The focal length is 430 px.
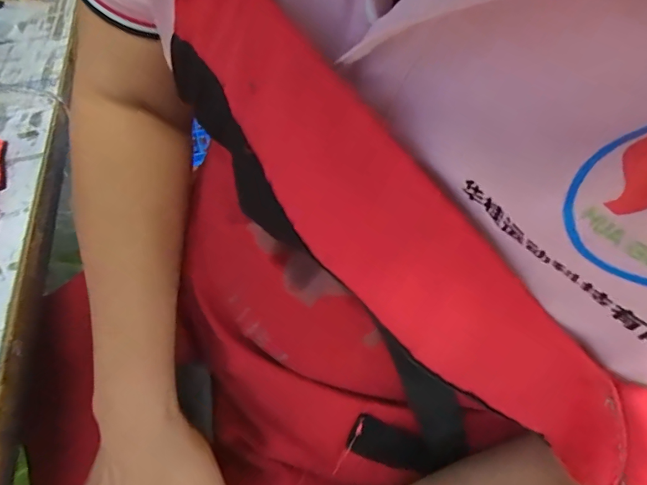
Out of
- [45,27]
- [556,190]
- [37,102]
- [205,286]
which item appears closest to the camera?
[556,190]

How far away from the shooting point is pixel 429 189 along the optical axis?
145mm

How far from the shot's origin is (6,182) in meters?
0.44

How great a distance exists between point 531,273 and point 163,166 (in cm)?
25.1

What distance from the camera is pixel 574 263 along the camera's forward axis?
114 millimetres

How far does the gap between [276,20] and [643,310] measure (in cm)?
14.9

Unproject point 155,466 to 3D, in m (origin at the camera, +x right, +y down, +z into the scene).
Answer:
(-0.100, 0.133, 0.252)

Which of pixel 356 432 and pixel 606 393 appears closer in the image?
pixel 606 393

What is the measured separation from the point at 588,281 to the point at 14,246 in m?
0.44

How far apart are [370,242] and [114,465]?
0.21 m

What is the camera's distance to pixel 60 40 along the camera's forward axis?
2.261 feet

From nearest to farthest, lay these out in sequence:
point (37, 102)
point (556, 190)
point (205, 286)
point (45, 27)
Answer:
1. point (556, 190)
2. point (205, 286)
3. point (37, 102)
4. point (45, 27)

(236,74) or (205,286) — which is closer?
(236,74)

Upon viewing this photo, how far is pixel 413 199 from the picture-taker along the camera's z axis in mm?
147

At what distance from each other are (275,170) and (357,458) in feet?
0.63

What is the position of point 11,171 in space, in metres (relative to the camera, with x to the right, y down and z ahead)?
(-0.334, -0.076, 0.450)

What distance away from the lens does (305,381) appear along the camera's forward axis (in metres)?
0.27

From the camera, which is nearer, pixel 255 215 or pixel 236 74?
pixel 236 74

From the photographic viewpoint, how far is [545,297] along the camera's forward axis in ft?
0.43

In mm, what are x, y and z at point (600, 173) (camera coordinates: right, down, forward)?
(71, -18, 113)

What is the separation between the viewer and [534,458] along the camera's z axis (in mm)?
240

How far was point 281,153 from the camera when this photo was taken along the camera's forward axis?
0.17 metres

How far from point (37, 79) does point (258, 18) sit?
1.922ft
